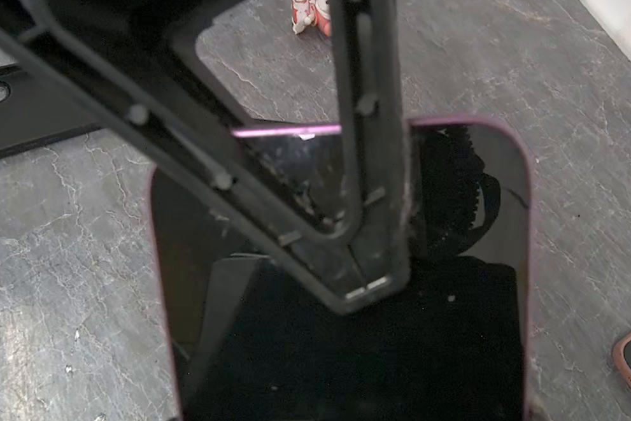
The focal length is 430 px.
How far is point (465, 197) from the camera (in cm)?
8.4
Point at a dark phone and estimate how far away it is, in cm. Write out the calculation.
Pixel: (354, 420)
Edges: (173, 359), (524, 359)
Apparent size = 524 - 173 = 351 px
Physical size ~ 7.4 cm
Depth = focal length * physical size / apparent size = 430 * 7.4 / 351 = 9.1 cm
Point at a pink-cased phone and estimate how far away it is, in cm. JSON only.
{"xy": [617, 353], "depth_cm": 33.1}
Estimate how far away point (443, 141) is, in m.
0.082
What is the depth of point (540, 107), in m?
0.443
